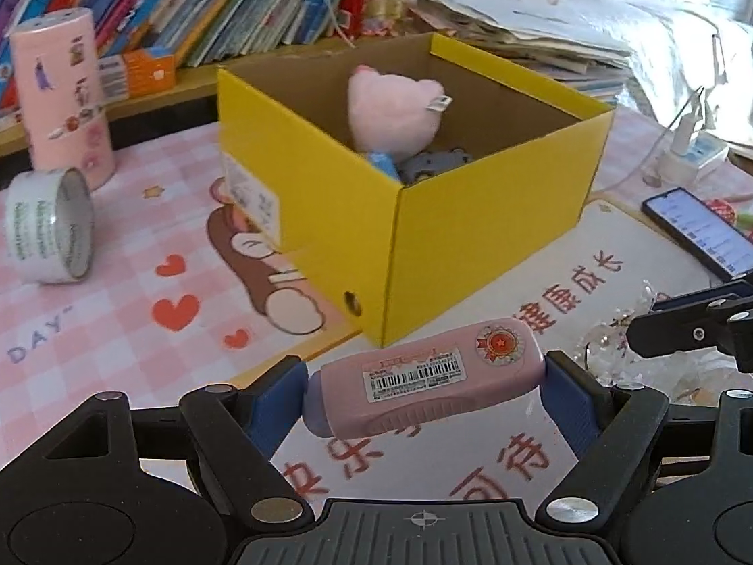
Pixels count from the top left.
[INFO] the pink plush toy width estimate: 8 cm.
[INFO] farther from viewpoint the tape roll at pixel x=47, y=205 vs the pink stickered cylinder at pixel x=55, y=56: The pink stickered cylinder.
[INFO] estimated 3D distance, the tape roll at pixel x=47, y=205 to the phone at pixel x=722, y=248: 57 cm.
